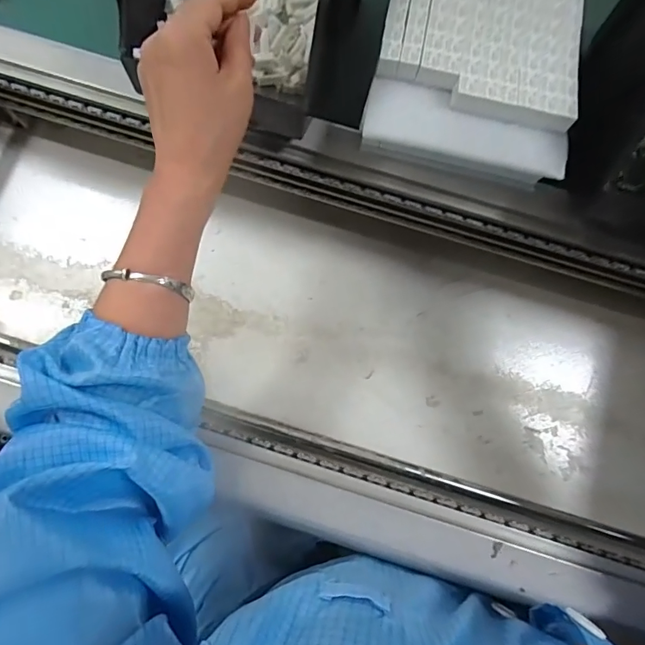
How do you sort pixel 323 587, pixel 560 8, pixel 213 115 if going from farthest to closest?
1. pixel 560 8
2. pixel 213 115
3. pixel 323 587

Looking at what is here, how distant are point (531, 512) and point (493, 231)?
0.259 metres

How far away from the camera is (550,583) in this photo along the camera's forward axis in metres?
0.318

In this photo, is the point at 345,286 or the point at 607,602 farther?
the point at 345,286

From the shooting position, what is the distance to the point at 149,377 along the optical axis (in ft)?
0.848

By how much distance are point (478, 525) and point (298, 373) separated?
0.214m

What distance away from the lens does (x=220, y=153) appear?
29.2 centimetres

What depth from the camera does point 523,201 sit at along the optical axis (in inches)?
15.24

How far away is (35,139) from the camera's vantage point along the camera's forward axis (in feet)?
1.622

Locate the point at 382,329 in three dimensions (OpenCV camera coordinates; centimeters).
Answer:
(6.3, 0.7, 46.7)

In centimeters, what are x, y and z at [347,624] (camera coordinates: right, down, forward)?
(1.2, 14.7, 20.9)

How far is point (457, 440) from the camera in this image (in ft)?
1.469

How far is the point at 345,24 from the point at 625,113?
24.9cm

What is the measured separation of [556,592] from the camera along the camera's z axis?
0.317 metres

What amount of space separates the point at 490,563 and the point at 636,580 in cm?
11.1

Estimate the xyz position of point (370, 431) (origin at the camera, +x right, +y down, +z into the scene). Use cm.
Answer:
(4.8, 11.1, 44.1)

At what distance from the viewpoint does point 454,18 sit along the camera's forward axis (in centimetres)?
35.4

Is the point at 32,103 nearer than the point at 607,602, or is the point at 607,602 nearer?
the point at 607,602

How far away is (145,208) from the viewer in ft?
0.945

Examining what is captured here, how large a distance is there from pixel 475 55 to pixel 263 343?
1.034 feet

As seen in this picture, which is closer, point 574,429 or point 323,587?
point 323,587

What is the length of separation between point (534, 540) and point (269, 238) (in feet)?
1.229

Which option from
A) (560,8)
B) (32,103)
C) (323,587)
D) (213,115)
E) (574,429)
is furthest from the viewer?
(574,429)
